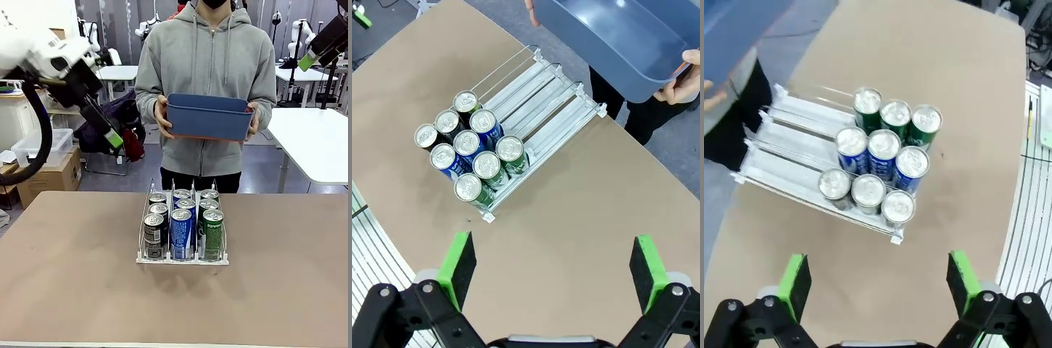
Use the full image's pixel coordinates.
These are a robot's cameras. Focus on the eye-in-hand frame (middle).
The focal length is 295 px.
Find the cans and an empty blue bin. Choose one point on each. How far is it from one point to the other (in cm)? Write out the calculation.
Cans: at (471, 156), depth ~ 54.1 cm
Empty blue bin: at (622, 16), depth ~ 50.7 cm
Difference in the image plane ~ 39.1 cm
Depth difference = 54.1 - 50.7 = 3.4 cm
Straight-line distance = sqrt(difference in the image plane**2 + depth difference**2) = sqrt(39.1**2 + 3.4**2) = 39.2 cm
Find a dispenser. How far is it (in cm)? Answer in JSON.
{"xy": [541, 98], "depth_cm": 71.4}
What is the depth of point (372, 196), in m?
0.659
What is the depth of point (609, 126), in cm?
69.5
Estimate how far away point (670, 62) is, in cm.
48.1
